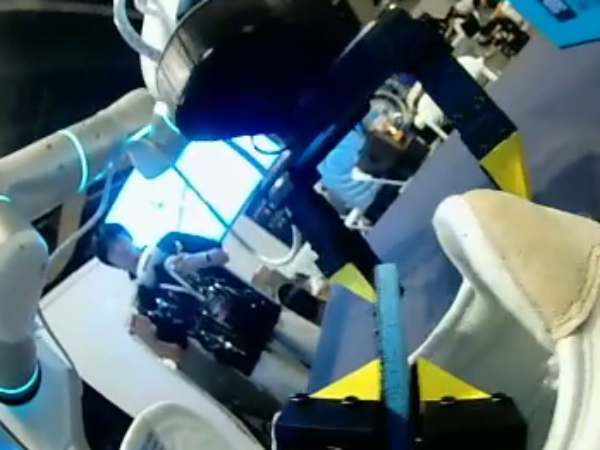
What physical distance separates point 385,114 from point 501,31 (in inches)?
91.83

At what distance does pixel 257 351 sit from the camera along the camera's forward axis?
4.819 feet

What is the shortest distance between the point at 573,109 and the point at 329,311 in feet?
1.79

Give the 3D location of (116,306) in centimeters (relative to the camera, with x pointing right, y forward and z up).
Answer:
(-176.7, 302.4, -72.0)

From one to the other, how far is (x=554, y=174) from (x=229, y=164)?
1.75 m

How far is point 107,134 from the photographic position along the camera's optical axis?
0.54 metres

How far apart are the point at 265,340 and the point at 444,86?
147.4 centimetres

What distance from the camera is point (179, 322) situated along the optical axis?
1573mm

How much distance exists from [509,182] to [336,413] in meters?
0.11

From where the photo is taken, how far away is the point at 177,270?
1.53 meters

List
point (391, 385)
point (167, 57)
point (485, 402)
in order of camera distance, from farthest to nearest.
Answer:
point (167, 57), point (391, 385), point (485, 402)

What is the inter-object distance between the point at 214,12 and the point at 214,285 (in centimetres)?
152.4

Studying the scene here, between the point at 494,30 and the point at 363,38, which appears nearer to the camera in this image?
the point at 363,38

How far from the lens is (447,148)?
64.5cm

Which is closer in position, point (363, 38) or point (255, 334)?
point (363, 38)

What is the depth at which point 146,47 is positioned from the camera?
9.23 inches

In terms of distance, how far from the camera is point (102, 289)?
308.5 cm

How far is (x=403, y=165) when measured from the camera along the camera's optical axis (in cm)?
252.8

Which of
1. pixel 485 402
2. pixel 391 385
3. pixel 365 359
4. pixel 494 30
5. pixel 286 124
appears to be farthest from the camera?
pixel 494 30

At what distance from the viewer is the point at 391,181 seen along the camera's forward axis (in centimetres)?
261.3

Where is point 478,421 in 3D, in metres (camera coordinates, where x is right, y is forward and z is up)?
(0.038, 0.066, -0.046)

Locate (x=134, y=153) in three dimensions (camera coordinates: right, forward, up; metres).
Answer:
(-0.307, 0.602, 0.124)

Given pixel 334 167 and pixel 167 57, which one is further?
pixel 334 167
